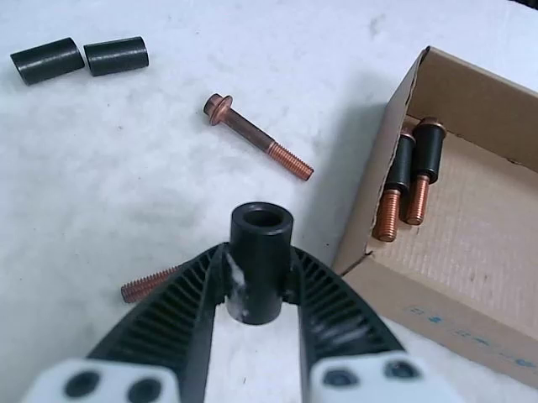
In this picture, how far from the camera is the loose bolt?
8.8 inches

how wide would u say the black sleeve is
0.8 inches

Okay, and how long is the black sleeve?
1.7 inches

